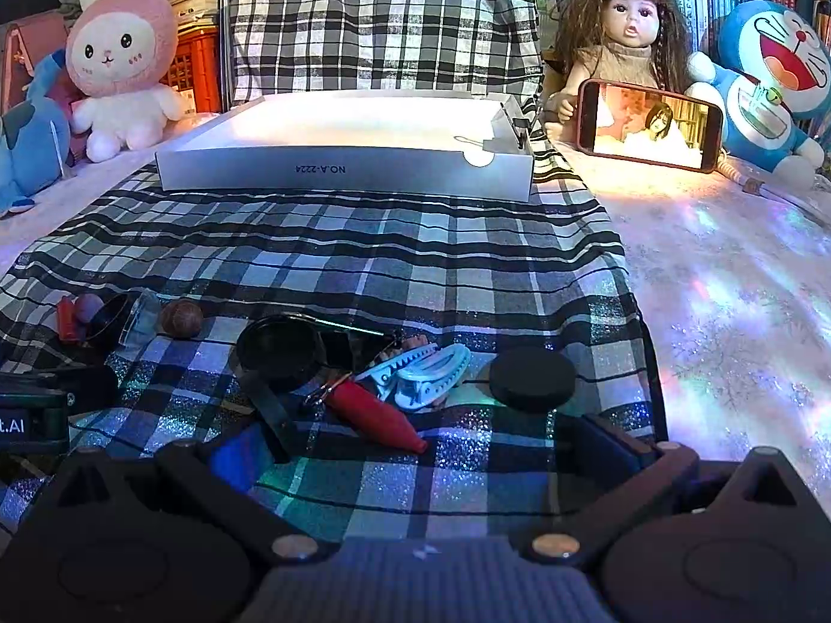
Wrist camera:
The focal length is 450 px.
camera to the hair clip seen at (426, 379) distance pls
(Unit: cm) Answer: 15.6 centimetres or so.
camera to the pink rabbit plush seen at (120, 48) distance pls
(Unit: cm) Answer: 37.8 centimetres or so.
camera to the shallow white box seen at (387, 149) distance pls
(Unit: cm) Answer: 28.6 centimetres or so.
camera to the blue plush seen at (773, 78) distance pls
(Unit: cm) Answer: 35.3 centimetres or so.
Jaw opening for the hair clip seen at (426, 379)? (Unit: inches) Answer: Around 0.6 inches, I'd say.
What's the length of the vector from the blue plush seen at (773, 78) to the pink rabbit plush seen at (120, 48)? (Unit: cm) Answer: Around 78.1 centimetres, point to point.
